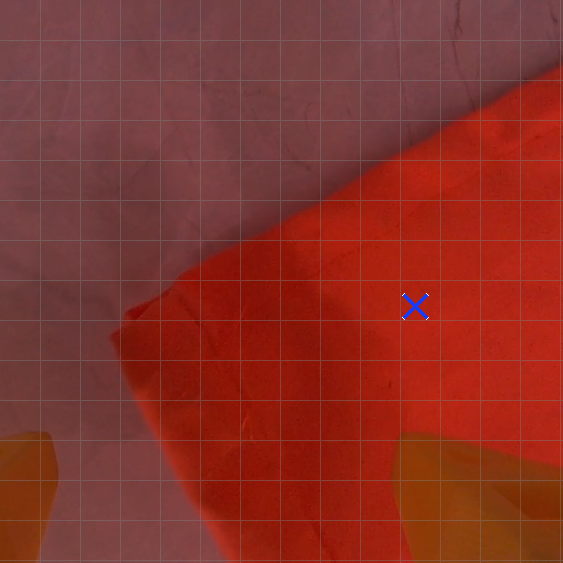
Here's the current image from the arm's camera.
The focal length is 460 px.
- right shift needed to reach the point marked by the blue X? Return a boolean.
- True
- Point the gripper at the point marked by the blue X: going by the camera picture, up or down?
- I'd say up.
